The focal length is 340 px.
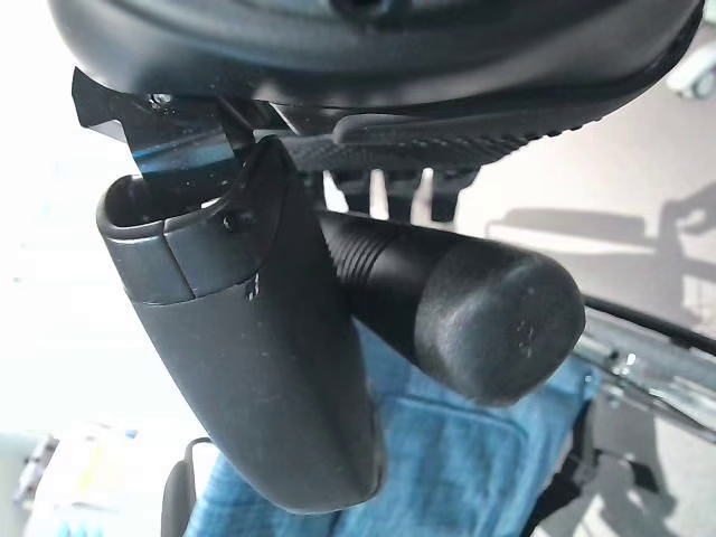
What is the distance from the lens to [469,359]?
0.232 feet

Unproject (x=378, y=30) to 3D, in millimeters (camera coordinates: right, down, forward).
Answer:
(3, -36, 49)

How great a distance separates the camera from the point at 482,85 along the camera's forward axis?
63mm

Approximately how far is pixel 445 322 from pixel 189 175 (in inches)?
2.31

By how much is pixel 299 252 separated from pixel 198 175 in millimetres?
24

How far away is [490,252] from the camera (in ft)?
0.249

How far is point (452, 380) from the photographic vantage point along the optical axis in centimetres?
7.4

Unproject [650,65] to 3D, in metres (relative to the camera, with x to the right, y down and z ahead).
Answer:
(0.054, -0.039, 0.061)

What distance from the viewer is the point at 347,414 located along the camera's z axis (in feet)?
0.277

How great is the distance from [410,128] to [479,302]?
4.1cm

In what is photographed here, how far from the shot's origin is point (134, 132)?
0.061 m

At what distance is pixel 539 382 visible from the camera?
76 millimetres

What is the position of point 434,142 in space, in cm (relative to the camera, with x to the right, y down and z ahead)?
(1.9, -3.4, 8.4)

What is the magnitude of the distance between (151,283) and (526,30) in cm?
7.6

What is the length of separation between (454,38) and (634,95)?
0.140ft

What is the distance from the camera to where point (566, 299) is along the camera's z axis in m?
0.075

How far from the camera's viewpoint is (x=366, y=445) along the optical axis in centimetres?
9.2

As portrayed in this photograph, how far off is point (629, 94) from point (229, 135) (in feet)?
0.254
